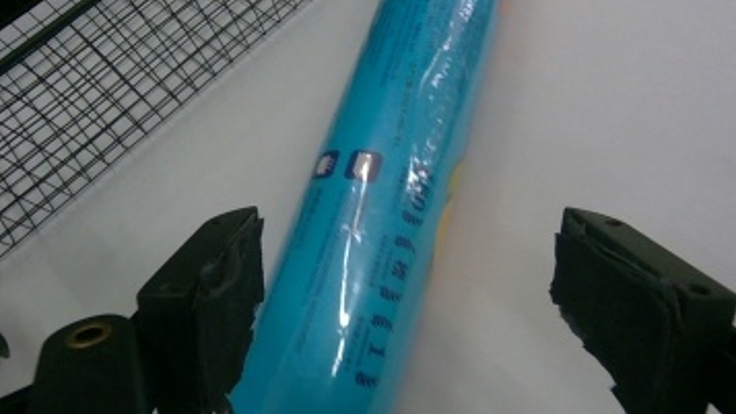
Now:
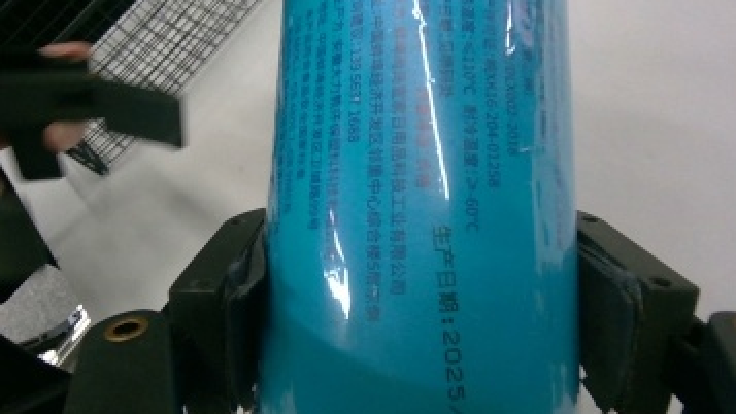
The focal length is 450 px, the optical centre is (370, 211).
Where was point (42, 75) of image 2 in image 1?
out of view
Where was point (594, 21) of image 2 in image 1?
hidden
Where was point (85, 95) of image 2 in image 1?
out of view
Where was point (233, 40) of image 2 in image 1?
[173, 131]
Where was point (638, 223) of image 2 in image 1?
out of view
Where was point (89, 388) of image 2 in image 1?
on the gripper
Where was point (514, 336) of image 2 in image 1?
out of view
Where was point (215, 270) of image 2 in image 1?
on the gripper
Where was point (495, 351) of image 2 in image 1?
out of view
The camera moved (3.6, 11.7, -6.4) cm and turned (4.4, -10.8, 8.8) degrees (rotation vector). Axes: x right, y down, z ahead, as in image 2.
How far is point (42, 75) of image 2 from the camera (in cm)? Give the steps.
In image 1: out of view, so can't triangulate
Depth: about 17.5 cm
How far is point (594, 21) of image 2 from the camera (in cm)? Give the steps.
In image 1: hidden, so can't triangulate
Depth: about 21.7 cm
